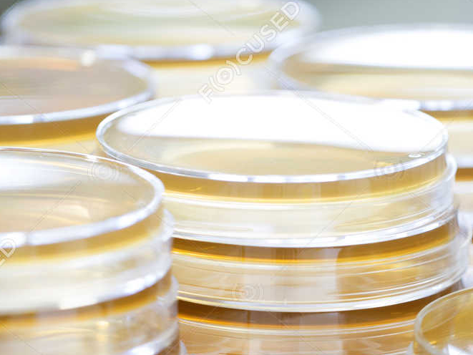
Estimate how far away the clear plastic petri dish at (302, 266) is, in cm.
148.2
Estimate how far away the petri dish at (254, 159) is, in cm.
149.1
